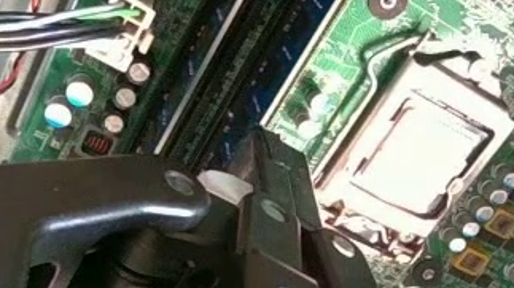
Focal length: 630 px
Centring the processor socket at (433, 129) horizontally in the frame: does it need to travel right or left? Left
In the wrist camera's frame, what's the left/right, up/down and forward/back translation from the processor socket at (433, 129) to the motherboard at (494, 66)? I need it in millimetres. Right: 18 millimeters; up: 20 millimeters; back: 5 millimeters
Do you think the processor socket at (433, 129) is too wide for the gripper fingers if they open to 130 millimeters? No
